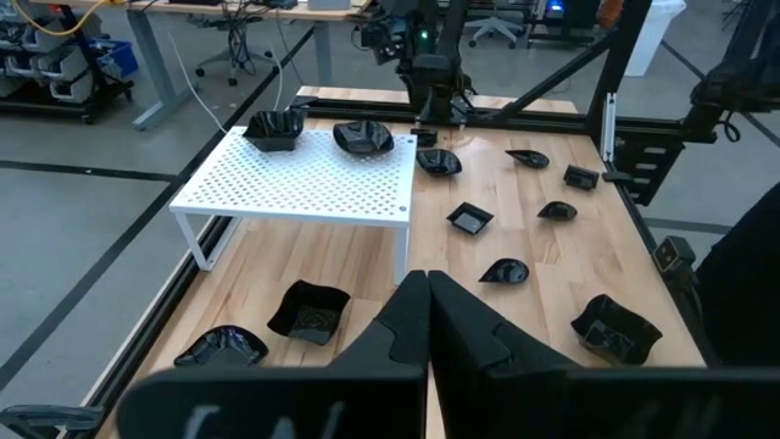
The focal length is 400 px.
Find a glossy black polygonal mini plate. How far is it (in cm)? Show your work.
Pixel: (307, 317)
Edges: (282, 300), (338, 323)
Span in the image = √((338 - 282)² + (323 - 300)²) = 61 px
Real span ≈ 8.2 cm
Distance = focal length · real span / span in the image = 400 · 8.2 / 61 = 53.8 cm
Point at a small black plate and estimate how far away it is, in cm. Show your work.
Pixel: (469, 218)
Edges: (454, 211), (484, 225)
Span in the image = √((484 - 454)² + (225 - 211)²) = 33 px
Real span ≈ 5.9 cm
Distance = focal length · real span / span in the image = 400 · 5.9 / 33 = 71.5 cm
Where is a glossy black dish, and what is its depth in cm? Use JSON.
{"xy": [618, 335], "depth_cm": 50.3}
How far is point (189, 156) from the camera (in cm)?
237.1
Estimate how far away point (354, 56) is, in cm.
336.1
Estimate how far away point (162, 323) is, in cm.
53.4
